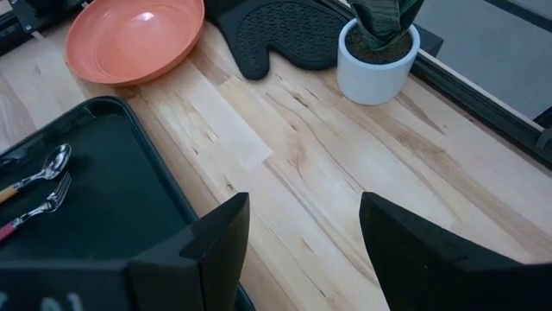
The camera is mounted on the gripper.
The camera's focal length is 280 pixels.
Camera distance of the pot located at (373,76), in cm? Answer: It's 34.0 centimeters away.
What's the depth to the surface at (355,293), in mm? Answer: 301 millimeters, roughly.
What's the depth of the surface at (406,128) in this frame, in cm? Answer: It's roughly 37.1 centimeters from the lens.
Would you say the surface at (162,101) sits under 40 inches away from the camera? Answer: Yep.
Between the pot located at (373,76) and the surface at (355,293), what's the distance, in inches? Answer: Around 9.8 inches, point to point.
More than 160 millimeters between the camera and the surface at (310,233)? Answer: Yep.
